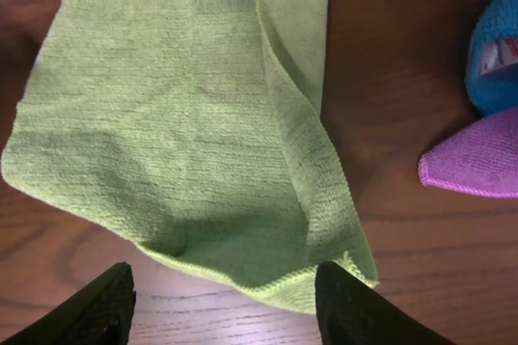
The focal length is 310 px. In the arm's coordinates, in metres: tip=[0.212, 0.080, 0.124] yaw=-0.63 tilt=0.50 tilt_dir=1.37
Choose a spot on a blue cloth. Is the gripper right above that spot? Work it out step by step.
Blue cloth: pixel (497, 95)
Where the gripper would land: (261, 225)
Gap right in the image: about 0.144 m
Gap up in the image: about 0.085 m
Image right, in the arm's axes = (cos(yaw), sin(yaw)) = (cos(-0.63), sin(-0.63)) = (0.808, -0.589)
Image up, in the arm's axes = (-sin(yaw), cos(yaw)) = (0.589, 0.808)
Move = gap right * image right + gap up * image up = 0.144 * (0.808, -0.589) + 0.085 * (0.589, 0.808) = (0.166, -0.016) m
Goal = tip + move = (0.212, 0.080) + (0.166, -0.016) = (0.378, 0.064) m
Distance to move = sqrt(0.166^2 + (-0.016)^2) = 0.167 m
Lined up (within 0.02 m)? 0.167 >= 0.02, so no
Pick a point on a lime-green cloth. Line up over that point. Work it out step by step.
Lime-green cloth: pixel (169, 143)
Where the gripper would land: (261, 225)
Gap right in the image: about -0.070 m
Gap up in the image: about 0.059 m
Image right, in the arm's axes = (cos(yaw), sin(yaw)) = (cos(-0.63), sin(-0.63)) = (0.808, -0.589)
Image up, in the arm's axes = (-sin(yaw), cos(yaw)) = (0.589, 0.808)
Move = gap right * image right + gap up * image up = -0.070 * (0.808, -0.589) + 0.059 * (0.589, 0.808) = (-0.022, 0.089) m
Goal = tip + move = (0.212, 0.080) + (-0.022, 0.089) = (0.190, 0.169) m
Distance to move = sqrt((-0.022)^2 + 0.089^2) = 0.092 m
Lined up already (within 0.02 m)? 0.092 >= 0.02, so no
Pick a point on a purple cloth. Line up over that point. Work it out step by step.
Purple cloth: pixel (476, 164)
Where the gripper would land: (261, 225)
Gap right in the image: about 0.129 m
Gap up in the image: about 0.042 m
Image right, in the arm's axes = (cos(yaw), sin(yaw)) = (cos(-0.63), sin(-0.63)) = (0.808, -0.589)
Image up, in the arm's axes = (-sin(yaw), cos(yaw)) = (0.589, 0.808)
Move = gap right * image right + gap up * image up = 0.129 * (0.808, -0.589) + 0.042 * (0.589, 0.808) = (0.129, -0.042) m
Goal = tip + move = (0.212, 0.080) + (0.129, -0.042) = (0.341, 0.038) m
Distance to move = sqrt(0.129^2 + (-0.042)^2) = 0.136 m
Lined up already (within 0.02 m)? 0.136 >= 0.02, so no
